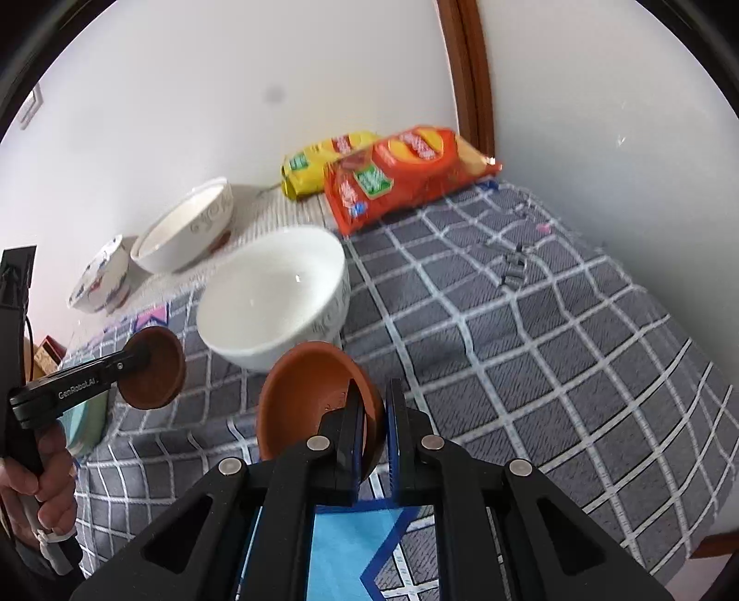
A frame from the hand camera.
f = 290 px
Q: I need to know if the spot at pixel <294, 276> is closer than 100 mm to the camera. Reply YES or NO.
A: NO
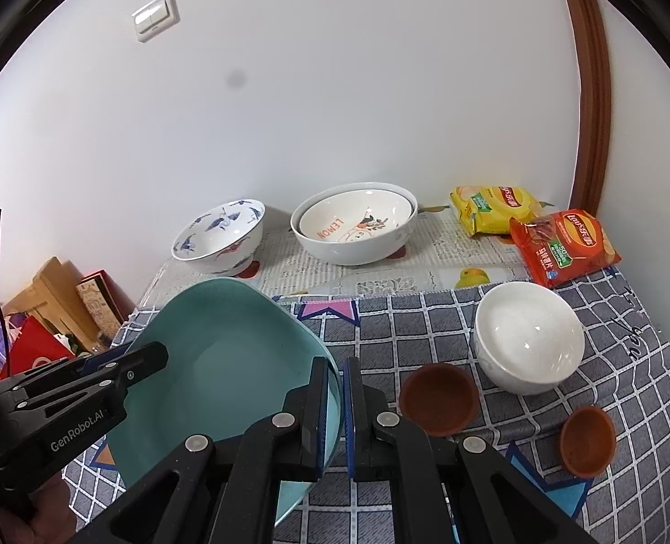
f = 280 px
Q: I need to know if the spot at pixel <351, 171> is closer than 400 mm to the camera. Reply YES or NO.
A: NO
